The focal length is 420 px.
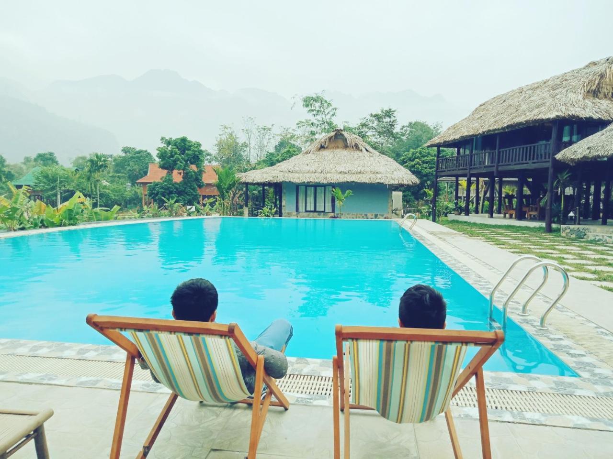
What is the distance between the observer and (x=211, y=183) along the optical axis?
3641cm

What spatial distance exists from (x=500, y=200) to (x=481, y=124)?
4.50 m

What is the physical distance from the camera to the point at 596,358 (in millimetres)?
3338

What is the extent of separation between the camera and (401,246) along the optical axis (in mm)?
10867

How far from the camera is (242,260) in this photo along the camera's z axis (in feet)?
29.0

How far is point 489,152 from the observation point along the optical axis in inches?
677

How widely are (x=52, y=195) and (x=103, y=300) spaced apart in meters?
29.0

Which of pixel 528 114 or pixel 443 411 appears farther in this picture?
pixel 528 114

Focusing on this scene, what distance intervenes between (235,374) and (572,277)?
6.18 meters

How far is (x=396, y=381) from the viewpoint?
1.80 meters

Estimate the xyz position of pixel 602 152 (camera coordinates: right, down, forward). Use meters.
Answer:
(7.81, -2.03, 11.14)

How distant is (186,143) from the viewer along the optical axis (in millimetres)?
25219

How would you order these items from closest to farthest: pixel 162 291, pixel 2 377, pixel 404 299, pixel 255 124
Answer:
1. pixel 404 299
2. pixel 2 377
3. pixel 162 291
4. pixel 255 124

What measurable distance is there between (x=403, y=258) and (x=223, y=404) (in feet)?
23.1

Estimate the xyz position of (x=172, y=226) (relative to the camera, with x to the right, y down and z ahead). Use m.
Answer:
(-5.44, -0.13, 17.09)

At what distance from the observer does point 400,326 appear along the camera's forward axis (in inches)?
81.7

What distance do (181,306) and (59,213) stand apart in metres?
15.1

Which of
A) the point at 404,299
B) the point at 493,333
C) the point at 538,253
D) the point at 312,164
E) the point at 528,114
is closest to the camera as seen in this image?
the point at 493,333

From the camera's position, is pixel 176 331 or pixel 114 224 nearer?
pixel 176 331

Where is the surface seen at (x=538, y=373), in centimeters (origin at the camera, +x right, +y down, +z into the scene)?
(182, 113, 333)

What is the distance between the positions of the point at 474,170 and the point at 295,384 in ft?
56.6

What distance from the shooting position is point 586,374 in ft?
10.0
